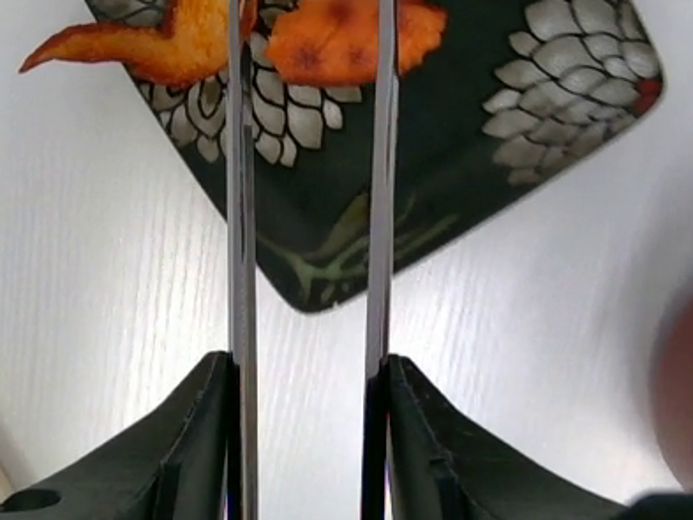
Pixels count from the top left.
what is distance of point (648,293) to the camera
(Unit: centimetres) No need to be exact. Digits only.

33

Estimate depth: point (526,325). (Unit: centimetres) No need to be exact. Digits only.

33

If I'm looking through this camera, how far away is point (611,379) (centimetres)? No need to be exact. Digits only.

34

Tell me the distance from the camera to point (498,362). (Unit: centimetres) No need to be exact. Digits only.

34

